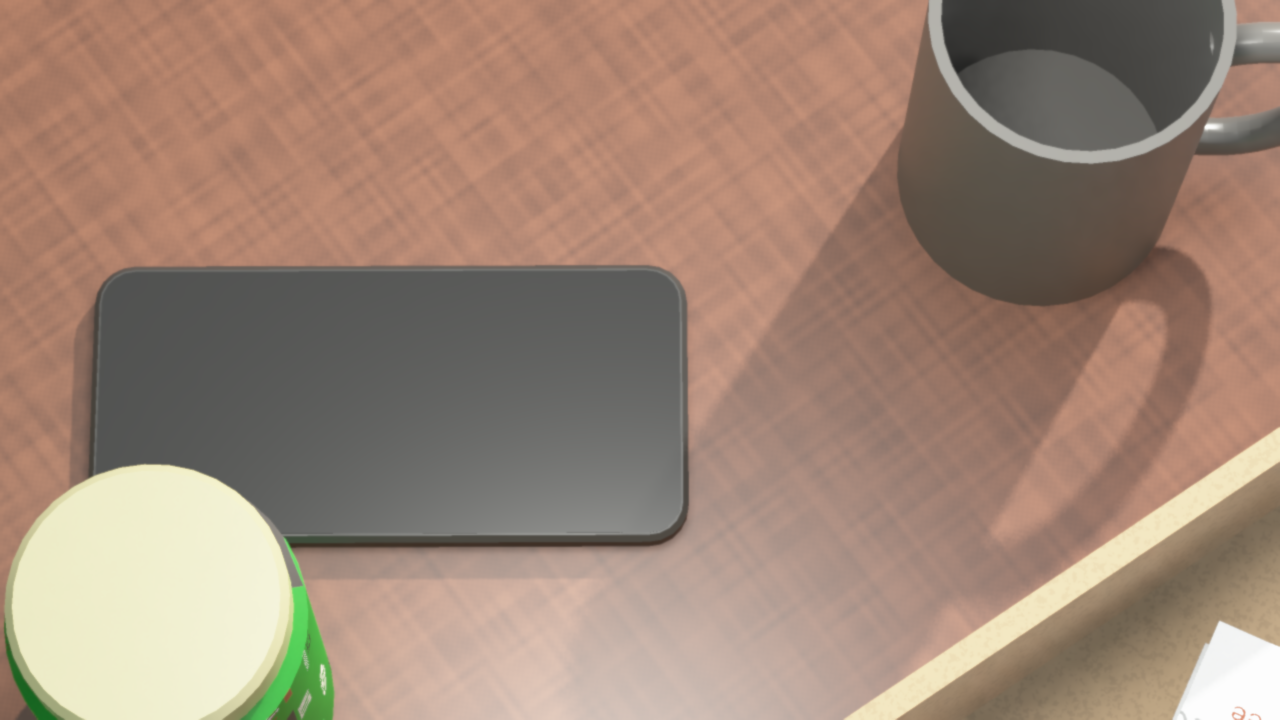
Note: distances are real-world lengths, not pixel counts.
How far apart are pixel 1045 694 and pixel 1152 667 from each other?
28 mm

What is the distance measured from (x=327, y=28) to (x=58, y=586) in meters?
0.220

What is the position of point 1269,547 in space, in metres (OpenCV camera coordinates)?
(0.161, 0.048, 1.020)

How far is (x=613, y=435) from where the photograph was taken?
1023 millimetres

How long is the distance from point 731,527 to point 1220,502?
136mm

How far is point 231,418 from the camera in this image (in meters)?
1.023

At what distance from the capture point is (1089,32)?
3.410 feet

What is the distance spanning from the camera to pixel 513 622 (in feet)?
3.335

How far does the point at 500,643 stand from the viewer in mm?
1015

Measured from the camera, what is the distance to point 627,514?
3.335ft

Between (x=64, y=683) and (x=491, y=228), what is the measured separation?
0.680 feet

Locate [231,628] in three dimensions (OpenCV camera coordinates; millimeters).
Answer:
(-92, 60, 898)

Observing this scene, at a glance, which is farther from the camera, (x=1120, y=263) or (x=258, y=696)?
(x=1120, y=263)

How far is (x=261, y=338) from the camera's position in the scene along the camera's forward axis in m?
1.030

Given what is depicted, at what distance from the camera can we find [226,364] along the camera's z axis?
1027 millimetres

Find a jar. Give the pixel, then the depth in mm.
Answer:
(162,607), 899 mm
